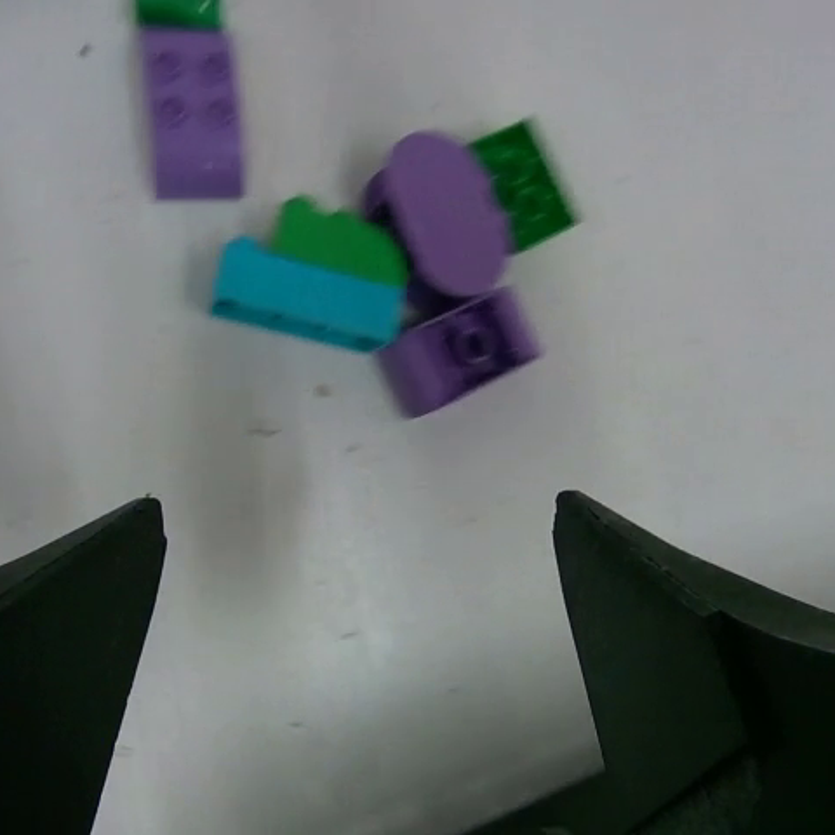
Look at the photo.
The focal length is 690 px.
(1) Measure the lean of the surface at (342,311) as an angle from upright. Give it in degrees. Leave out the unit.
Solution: 87
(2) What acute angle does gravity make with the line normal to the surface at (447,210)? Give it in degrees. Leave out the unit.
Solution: 0
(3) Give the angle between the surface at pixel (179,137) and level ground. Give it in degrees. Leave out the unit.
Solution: 3
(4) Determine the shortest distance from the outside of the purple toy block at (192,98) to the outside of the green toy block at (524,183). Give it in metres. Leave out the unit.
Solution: 0.09
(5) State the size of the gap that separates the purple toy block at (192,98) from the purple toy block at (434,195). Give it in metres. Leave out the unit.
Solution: 0.05
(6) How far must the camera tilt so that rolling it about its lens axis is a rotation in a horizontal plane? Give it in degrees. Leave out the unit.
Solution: 22
